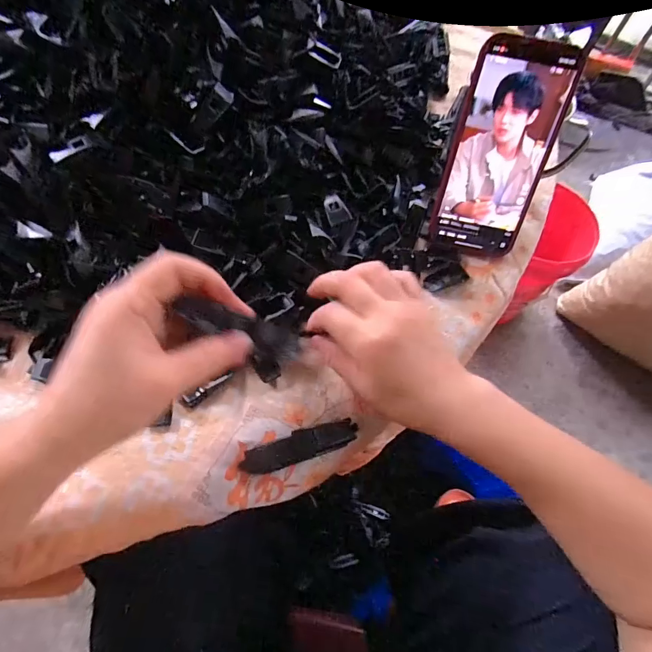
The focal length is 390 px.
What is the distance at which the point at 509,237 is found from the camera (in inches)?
13.49

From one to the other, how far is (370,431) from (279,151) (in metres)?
0.24

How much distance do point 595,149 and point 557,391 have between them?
3.304 ft

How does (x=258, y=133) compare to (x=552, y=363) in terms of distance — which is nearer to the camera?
(x=258, y=133)

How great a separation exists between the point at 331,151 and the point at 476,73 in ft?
0.41

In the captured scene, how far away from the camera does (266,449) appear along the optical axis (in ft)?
0.86

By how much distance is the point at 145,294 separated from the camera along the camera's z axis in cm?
19.7

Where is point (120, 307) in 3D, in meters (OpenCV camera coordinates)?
(-0.102, -0.009, 0.191)

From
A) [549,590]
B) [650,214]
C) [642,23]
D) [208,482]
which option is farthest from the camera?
[642,23]

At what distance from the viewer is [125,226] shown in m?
0.30

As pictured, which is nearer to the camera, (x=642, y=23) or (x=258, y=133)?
(x=258, y=133)

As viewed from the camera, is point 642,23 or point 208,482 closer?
point 208,482

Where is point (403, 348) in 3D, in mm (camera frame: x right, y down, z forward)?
(49, 14, 242)

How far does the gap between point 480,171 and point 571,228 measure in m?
0.82

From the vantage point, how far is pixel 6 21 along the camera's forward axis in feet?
0.96

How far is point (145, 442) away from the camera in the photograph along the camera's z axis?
265mm

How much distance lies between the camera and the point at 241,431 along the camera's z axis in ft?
0.90

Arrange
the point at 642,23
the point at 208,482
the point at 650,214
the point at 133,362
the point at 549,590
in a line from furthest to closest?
the point at 642,23
the point at 650,214
the point at 549,590
the point at 208,482
the point at 133,362

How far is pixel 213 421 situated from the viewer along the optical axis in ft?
0.90

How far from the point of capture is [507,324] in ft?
3.74

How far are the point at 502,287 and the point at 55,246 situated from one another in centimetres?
36.3

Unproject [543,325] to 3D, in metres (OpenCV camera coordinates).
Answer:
(0.641, -0.001, 1.135)

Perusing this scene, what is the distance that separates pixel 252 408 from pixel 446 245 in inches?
8.81
